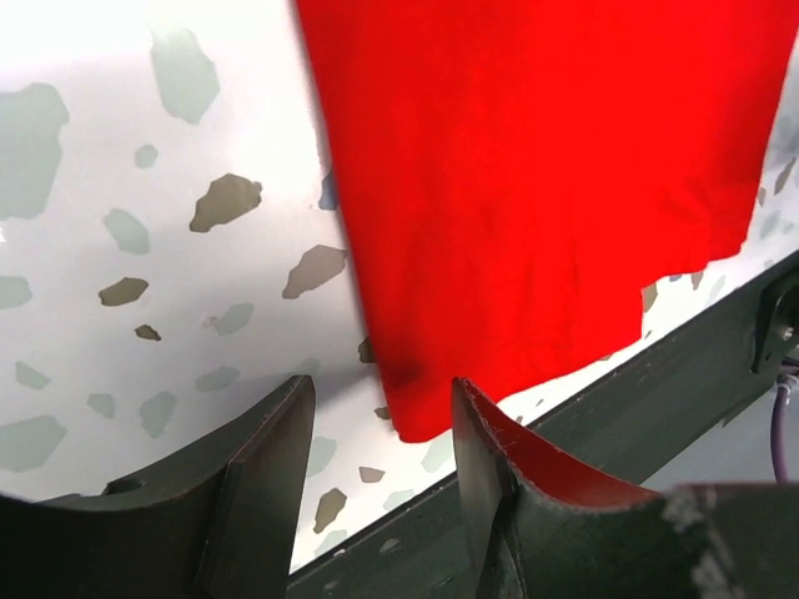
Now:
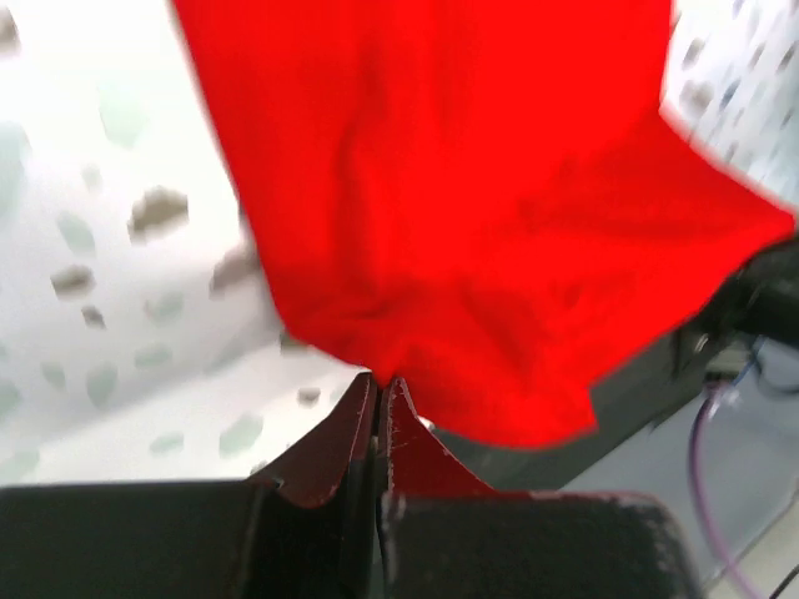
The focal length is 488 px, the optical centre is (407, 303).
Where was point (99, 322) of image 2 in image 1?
[154, 342]
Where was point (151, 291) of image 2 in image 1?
[216, 303]
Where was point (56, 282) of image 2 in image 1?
[104, 295]
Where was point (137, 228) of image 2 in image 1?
[202, 227]
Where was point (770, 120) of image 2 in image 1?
out of view
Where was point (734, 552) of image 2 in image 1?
hidden
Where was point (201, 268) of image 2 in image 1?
[275, 275]
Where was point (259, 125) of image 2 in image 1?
[352, 94]
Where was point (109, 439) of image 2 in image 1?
hidden
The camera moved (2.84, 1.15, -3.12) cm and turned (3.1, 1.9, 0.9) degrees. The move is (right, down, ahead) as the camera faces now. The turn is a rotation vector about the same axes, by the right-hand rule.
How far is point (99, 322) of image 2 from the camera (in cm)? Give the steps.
Match in image 1: (154, 342)
Lens distortion: small
With the camera's turn undone = (154, 342) rotated by (-3.1, -1.9, -0.9) degrees = (132, 374)
Disparity in y = 374 − 322 = 52 px
Pixels from centre = 374 − 303 = 71 px
Depth = (focal length × move down − pixels from centre × move ahead) ÷ disparity = (488 × 1.15 − 71 × (-3.12)) ÷ 52 = (561.2 − (-221.52)) ÷ 52 = 782.72 ÷ 52 = 15.1 cm
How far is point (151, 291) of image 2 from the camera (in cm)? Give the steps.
Match in image 1: (216, 303)
Lens distortion: small
With the camera's turn undone = (216, 303) rotated by (-3.1, -1.9, -0.9) degrees = (197, 333)
Disparity in x = 197 − 151 = 46 px
Pixels from centre = 197 − 407 = -210 px
Depth = (focal length × move right − pixels from centre × move ahead) ÷ disparity = (488 × 2.84 − (-210) × (-3.12)) ÷ 46 = (1385.92 − 655.2) ÷ 46 = 730.72 ÷ 46 = 15.9 cm
